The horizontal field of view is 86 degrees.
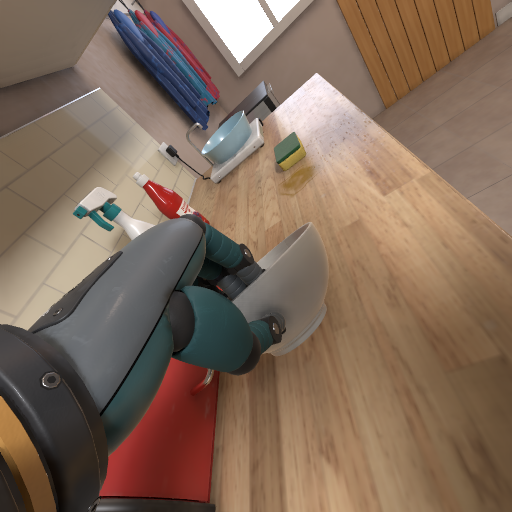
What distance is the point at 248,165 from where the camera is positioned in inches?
33.26

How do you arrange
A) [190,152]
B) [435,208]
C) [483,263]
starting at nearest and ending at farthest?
[483,263] < [435,208] < [190,152]

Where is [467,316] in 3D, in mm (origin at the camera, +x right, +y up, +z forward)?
(182, -52, 234)

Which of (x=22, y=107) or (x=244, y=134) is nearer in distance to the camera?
(x=22, y=107)

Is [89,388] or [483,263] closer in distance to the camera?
[89,388]

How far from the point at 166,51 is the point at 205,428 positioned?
1.80 meters

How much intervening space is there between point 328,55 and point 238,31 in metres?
0.67

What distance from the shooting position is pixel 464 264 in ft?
0.85

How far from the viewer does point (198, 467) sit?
0.29 metres

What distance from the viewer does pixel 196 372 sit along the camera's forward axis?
358 millimetres

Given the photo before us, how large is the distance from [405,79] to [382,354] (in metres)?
2.59

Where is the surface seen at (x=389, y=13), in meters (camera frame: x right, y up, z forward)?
(0.908, 1.649, 1.842)

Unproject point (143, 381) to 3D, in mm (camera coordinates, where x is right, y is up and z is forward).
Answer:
(-31, -35, 75)

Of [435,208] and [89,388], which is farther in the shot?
[435,208]

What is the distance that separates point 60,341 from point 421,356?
26.7cm

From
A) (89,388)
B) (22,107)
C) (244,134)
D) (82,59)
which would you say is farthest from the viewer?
(82,59)

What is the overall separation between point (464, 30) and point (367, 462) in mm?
2803

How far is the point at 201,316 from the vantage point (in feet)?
0.32

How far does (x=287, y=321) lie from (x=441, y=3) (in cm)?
267.0

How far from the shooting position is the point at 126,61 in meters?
1.25

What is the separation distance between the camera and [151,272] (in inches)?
3.72

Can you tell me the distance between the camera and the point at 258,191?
67.9cm

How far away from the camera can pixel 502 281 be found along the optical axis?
0.23 m
